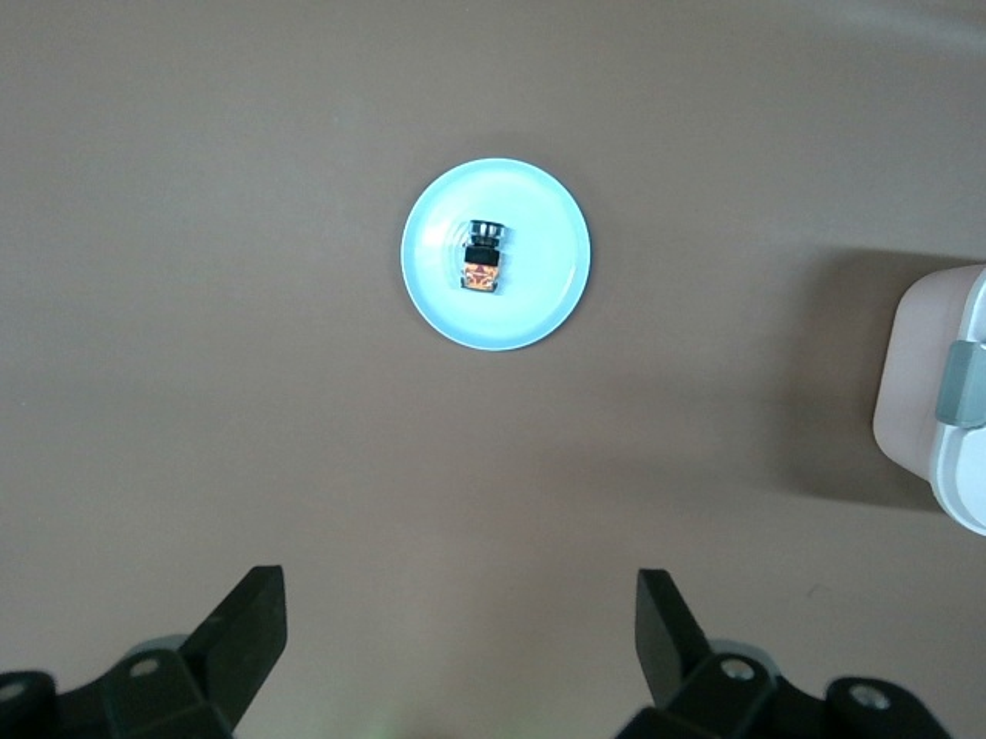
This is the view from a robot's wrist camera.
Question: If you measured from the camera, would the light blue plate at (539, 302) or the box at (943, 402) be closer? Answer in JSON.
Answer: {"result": "box"}

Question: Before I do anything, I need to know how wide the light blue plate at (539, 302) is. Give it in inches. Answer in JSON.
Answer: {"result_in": 7.3}

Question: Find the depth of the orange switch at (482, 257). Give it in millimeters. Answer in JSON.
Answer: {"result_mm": 574}

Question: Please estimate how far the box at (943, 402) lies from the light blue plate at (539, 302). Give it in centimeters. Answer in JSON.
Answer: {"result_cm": 34.7}

